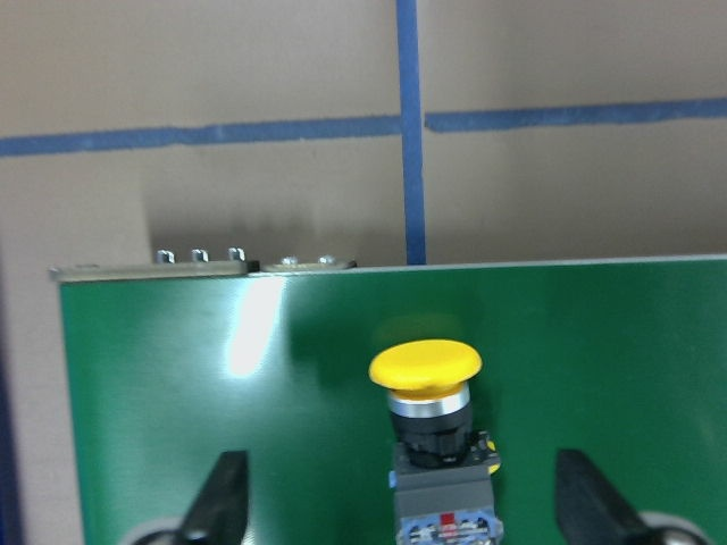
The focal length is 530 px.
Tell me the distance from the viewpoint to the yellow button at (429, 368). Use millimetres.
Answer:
About 191 millimetres.
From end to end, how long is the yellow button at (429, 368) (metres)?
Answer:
About 0.04 metres.
